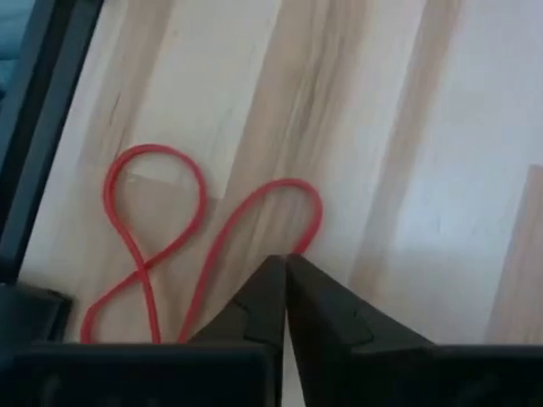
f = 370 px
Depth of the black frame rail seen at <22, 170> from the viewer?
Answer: 105 mm.
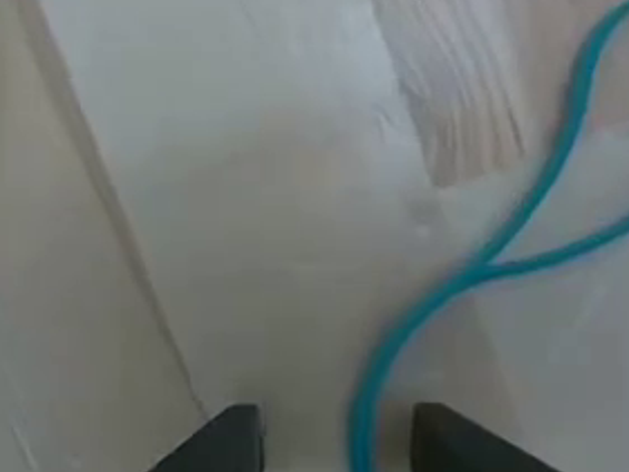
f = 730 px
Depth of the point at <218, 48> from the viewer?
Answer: 93 mm.
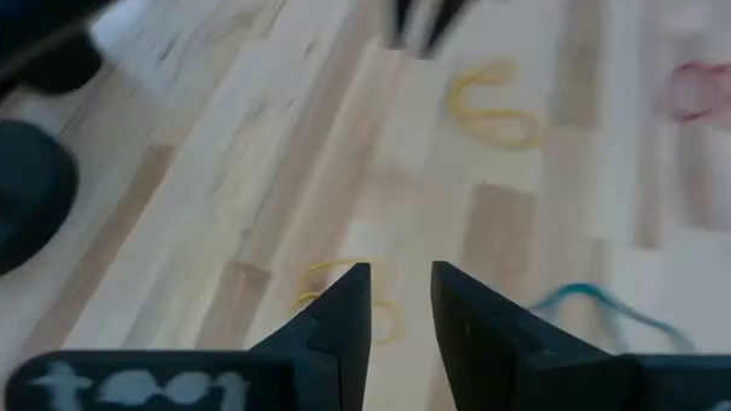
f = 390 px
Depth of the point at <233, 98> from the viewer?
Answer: 378 mm.
